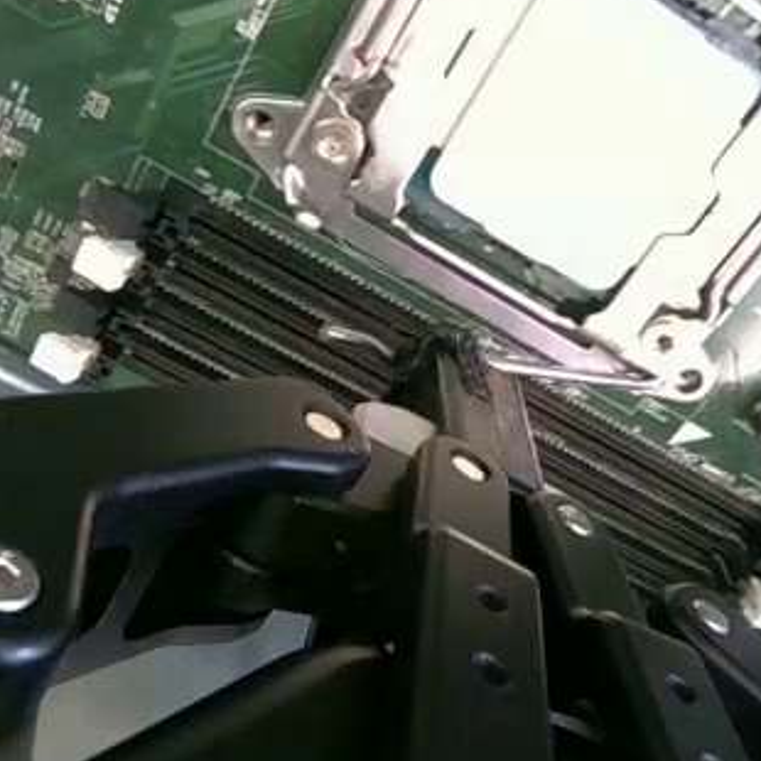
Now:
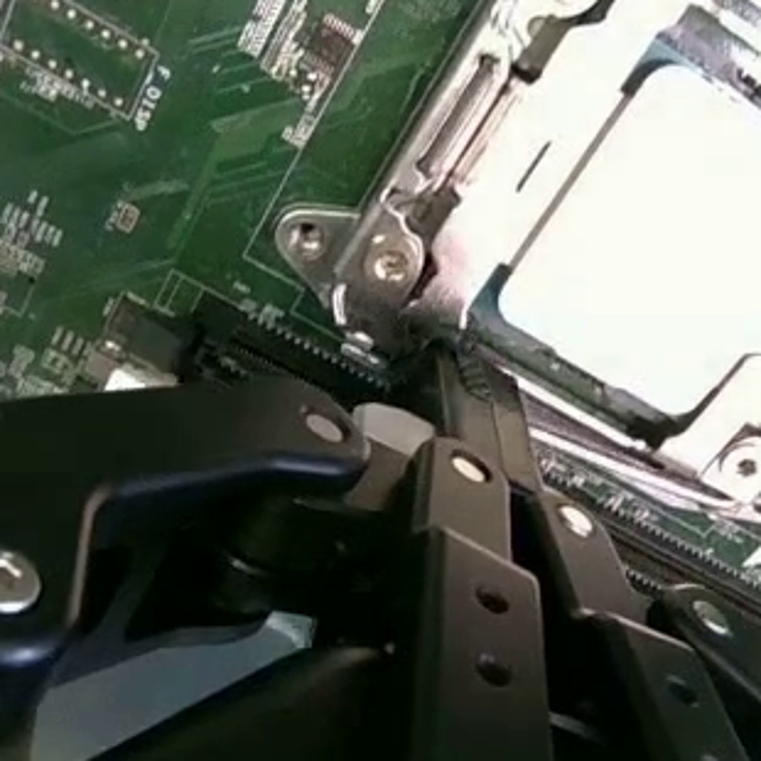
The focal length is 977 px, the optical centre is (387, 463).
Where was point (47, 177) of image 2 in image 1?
[27, 68]
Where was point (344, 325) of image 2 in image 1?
[295, 205]
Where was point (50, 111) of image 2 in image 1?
[29, 6]
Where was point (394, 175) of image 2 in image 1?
[335, 64]
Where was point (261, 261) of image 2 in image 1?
[220, 148]
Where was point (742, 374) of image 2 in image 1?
[657, 253]
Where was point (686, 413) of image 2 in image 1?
[607, 289]
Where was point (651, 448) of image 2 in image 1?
[578, 325]
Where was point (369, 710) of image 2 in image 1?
on the gripper
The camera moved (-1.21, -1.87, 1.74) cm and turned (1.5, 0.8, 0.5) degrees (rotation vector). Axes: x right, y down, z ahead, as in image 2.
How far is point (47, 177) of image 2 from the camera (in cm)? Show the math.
Same point in image 1: (27, 68)
Lens distortion: small
With the camera's turn undone = (27, 68) rotated by (-1.5, -0.8, -0.5) degrees = (12, 99)
Disparity in y = 99 - 177 = -78 px
Pixels from centre = 99 - 463 = -364 px
Depth = (focal length · move down - pixels from centre · move ahead) / disparity = (977 · (-1.87) - (-364) · 1.74) / (-78) = (-1826.99 - (-633.36)) / (-78) = -1193.63 / (-78) = 15.3 cm
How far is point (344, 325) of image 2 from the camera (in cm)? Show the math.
Same point in image 1: (295, 205)
Lens distortion: small
With the camera's turn undone = (295, 205) rotated by (-1.5, -0.8, -0.5) degrees = (280, 233)
Disparity in y = 233 - 325 = -92 px
Pixels from centre = 233 - 463 = -230 px
Depth = (focal length · move down - pixels from centre · move ahead) / disparity = (977 · (-1.87) - (-230) · 1.74) / (-92) = (-1826.99 - (-400.2)) / (-92) = -1426.79 / (-92) = 15.5 cm
